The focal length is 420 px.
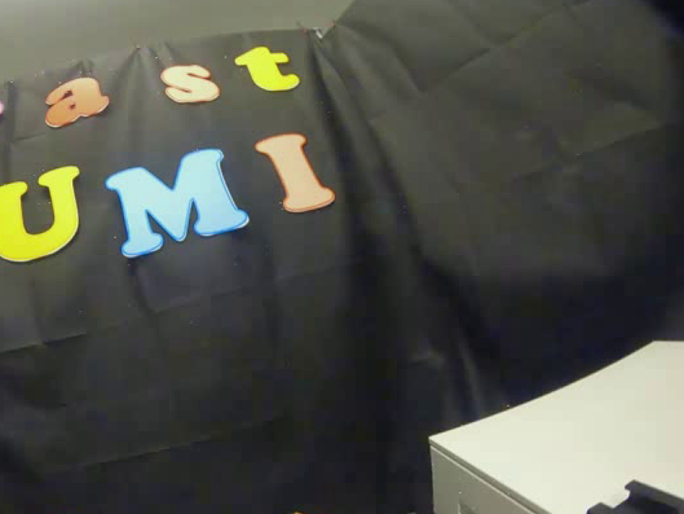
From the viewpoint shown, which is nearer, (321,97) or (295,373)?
(295,373)

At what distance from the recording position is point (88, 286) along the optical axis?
99.5 centimetres

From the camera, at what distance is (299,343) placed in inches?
46.15

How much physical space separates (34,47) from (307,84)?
5.481 ft

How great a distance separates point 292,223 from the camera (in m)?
1.27

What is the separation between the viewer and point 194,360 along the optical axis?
104.6cm

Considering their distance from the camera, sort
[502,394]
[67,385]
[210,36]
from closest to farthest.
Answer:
[67,385], [502,394], [210,36]

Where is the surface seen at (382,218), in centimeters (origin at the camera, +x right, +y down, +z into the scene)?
(12.6, -13.6, 129.7)

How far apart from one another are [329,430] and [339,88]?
127.9 centimetres

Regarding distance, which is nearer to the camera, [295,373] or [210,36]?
[295,373]

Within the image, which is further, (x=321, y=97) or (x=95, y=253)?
(x=321, y=97)

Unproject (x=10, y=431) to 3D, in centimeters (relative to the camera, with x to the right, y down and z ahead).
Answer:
(-86.4, 51.9, 77.9)

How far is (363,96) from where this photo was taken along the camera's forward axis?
4.510 feet

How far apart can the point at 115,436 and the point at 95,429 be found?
63mm

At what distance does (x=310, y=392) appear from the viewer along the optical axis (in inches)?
45.27

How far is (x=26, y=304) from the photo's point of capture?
911 millimetres

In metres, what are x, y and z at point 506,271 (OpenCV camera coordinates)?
(0.445, 0.019, 1.083)

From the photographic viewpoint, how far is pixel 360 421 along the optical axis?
1.19m

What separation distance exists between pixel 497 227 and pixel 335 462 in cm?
89.3

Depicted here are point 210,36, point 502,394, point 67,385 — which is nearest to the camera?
point 67,385

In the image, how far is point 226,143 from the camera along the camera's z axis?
1275mm

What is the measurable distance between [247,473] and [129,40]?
254.5cm

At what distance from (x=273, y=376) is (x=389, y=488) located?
62.9 cm
